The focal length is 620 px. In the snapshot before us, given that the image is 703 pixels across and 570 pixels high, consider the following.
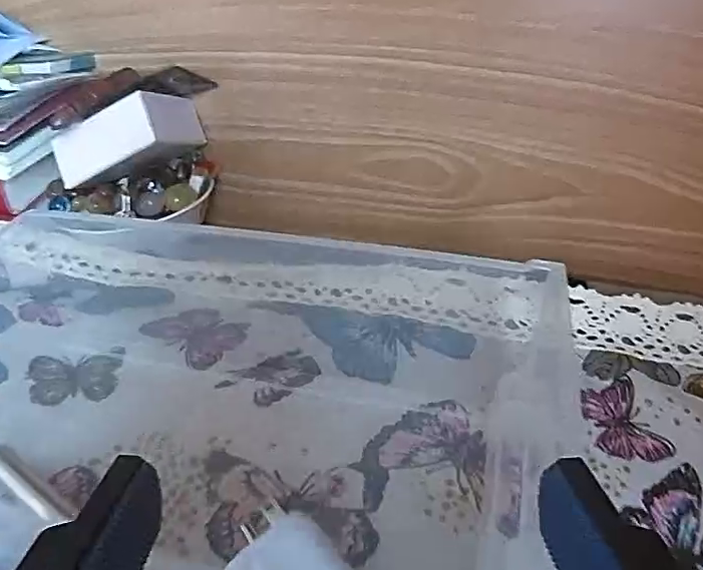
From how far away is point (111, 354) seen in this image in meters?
0.299

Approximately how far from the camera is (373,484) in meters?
0.236

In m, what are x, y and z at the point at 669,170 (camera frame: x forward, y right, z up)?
(0.339, 0.194, 0.072)

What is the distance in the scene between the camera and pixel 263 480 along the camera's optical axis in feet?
0.775

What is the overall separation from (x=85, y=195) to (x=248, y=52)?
0.441ft

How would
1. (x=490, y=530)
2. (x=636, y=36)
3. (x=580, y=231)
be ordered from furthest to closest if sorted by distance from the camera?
(x=580, y=231) > (x=636, y=36) > (x=490, y=530)

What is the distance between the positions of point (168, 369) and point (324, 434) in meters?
0.088

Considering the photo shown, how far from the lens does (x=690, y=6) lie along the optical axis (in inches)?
11.20

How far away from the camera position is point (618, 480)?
0.768 ft

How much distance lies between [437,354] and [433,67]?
6.60 inches

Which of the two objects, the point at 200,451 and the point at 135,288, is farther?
the point at 135,288

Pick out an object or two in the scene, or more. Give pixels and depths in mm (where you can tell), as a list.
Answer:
- white plug-like block (298, 557)
- silver metal cylinder (26, 482): 220 mm
- clear plastic bin (549, 411)

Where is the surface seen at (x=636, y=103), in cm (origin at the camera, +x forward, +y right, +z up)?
(32.4, 16.6, 10.8)

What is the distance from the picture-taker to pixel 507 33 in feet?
1.065

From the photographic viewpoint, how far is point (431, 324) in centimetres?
32.3

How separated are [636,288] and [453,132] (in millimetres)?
160

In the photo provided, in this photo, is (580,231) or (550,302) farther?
(580,231)

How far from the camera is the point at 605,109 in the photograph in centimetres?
33.2
